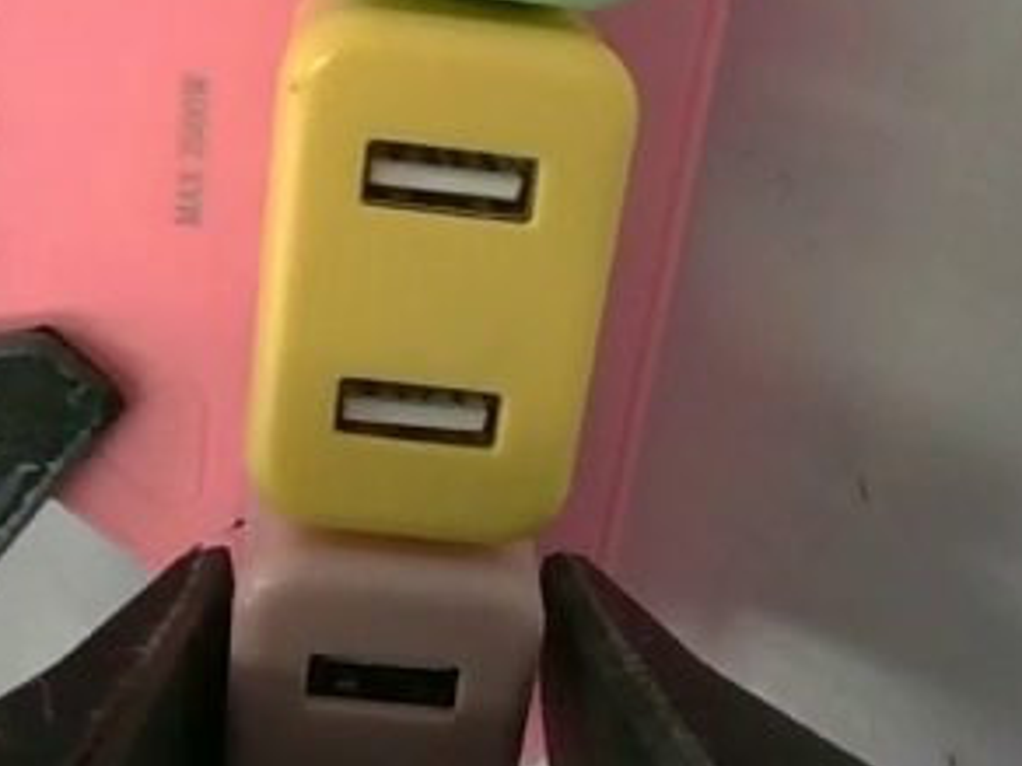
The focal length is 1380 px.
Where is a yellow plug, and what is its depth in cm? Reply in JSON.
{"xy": [453, 141], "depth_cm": 10.7}
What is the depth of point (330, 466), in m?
0.117
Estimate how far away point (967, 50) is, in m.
0.142
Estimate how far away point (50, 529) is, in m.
0.292
